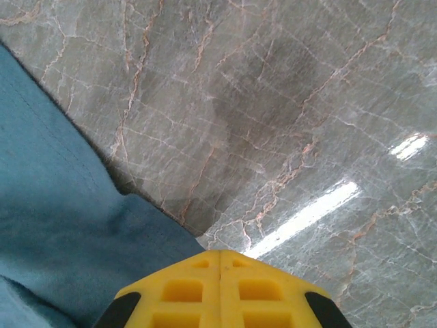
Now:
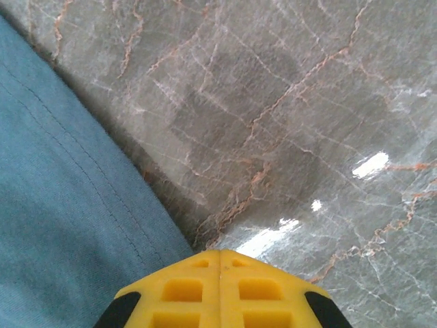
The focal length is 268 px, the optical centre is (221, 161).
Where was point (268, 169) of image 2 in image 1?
[316, 141]
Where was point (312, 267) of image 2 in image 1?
[355, 225]
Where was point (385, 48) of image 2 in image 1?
[419, 33]
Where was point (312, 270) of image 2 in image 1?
[355, 228]
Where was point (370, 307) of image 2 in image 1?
[408, 260]
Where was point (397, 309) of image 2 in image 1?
[433, 261]
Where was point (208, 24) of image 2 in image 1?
[266, 24]
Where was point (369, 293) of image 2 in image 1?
[408, 247]
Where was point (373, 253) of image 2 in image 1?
[410, 211]
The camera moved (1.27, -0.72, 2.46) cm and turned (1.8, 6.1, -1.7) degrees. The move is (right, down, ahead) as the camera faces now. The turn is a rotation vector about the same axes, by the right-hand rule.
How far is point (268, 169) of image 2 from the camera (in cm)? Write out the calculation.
Match in image 1: (316, 141)
Lens distortion: small
Corrected for the turn = (316, 141) rotated by (-1.8, -6.1, 1.7) degrees = (285, 152)
Shift in x = 285 - 268 = 17 px
Pixels from centre = 285 - 221 = 64 px
Depth = (focal length * move right - pixels from centre * move ahead) / shift = (268 * 1.27 - 64 * 2.46) / 17 = (340.36 - 157.44) / 17 = 182.92 / 17 = 10.8 cm
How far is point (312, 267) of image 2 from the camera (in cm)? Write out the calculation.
Match in image 1: (355, 225)
Lens distortion: small
Corrected for the turn = (355, 225) rotated by (-1.8, -6.1, 1.7) degrees = (320, 234)
Shift in y = 234 - 267 = -33 px
Pixels from centre = 234 - 161 = 73 px
Depth = (focal length * move down - pixels from centre * move ahead) / shift = (268 * (-0.72) - 73 * 2.46) / (-33) = (-192.96 - 179.58) / (-33) = -372.54 / (-33) = 11.3 cm
